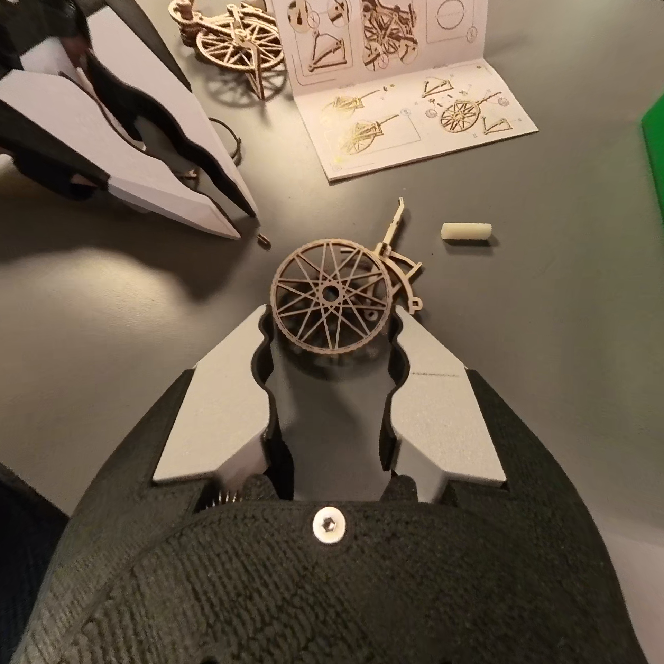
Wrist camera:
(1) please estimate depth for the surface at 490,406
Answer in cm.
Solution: I'd say 7.8cm.
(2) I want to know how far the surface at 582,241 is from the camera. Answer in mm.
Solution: Approximately 177mm.
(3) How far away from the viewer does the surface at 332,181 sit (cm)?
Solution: That's 19.1cm.
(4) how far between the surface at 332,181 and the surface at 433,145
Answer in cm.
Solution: Somewhere around 8.0cm.
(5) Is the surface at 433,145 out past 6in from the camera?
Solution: yep
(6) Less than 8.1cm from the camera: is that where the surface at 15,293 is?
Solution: nope
